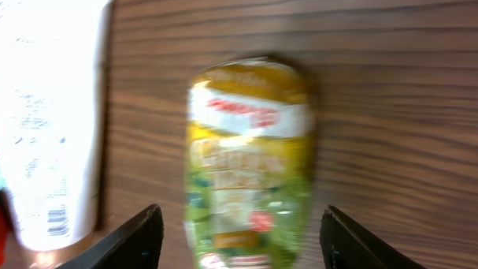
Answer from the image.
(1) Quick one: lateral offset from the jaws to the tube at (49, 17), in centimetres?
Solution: 11.5 centimetres left, approximately.
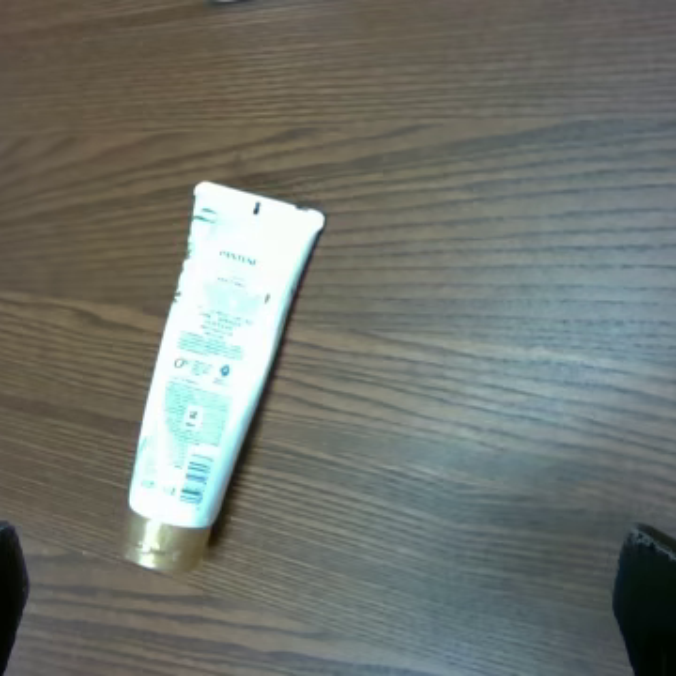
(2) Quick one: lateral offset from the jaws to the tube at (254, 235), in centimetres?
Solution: 3.8 centimetres left, approximately.
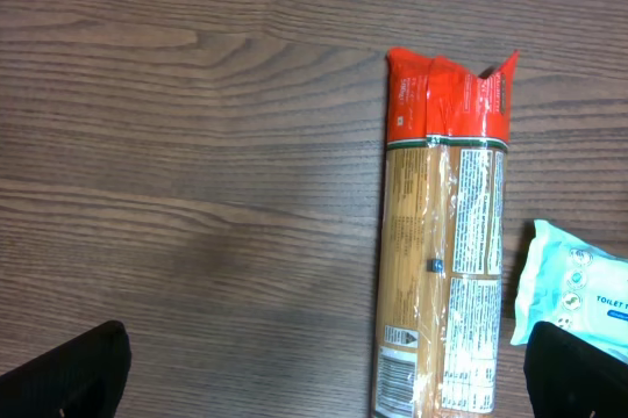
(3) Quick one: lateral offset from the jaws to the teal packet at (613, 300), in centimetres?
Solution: 19.5 centimetres right, approximately.
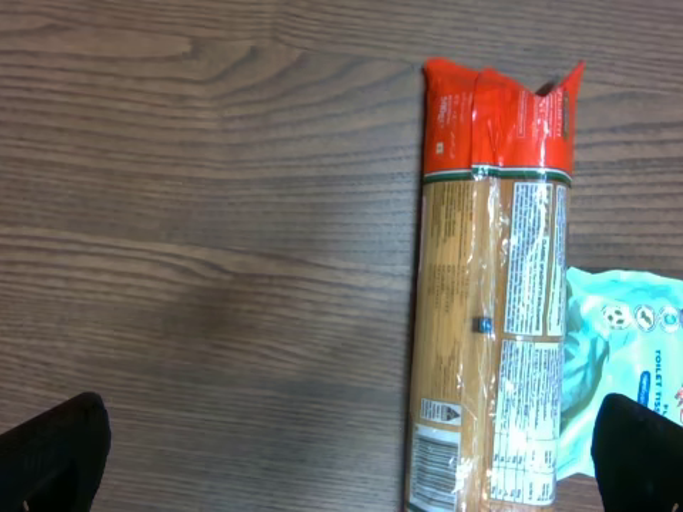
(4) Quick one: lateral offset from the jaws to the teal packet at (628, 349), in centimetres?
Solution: 15.0 centimetres right, approximately.
